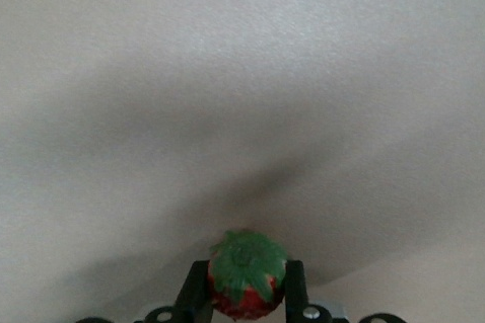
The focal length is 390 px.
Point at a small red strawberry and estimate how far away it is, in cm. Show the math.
Pixel: (247, 264)
Endpoints: (242, 318), (250, 231)
Size in the image = √((250 − 242)² + (318 − 231)²) = 87 px
Physical size ≈ 3.2 cm
Distance = focal length × physical size ÷ size in the image = 390 × 3.2 ÷ 87 = 14.3 cm
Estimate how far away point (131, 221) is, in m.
0.158
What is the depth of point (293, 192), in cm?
16.1
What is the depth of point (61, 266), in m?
0.158
